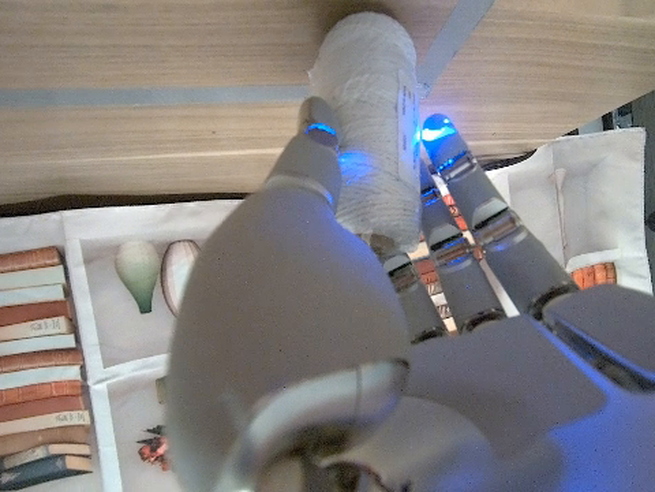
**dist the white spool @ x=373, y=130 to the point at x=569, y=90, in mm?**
217 millimeters.

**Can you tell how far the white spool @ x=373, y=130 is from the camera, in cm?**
12.6 centimeters.

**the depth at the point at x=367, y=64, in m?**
0.133 meters.

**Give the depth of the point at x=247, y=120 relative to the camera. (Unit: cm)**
24.3 centimeters.

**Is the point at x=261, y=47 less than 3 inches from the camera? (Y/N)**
N.

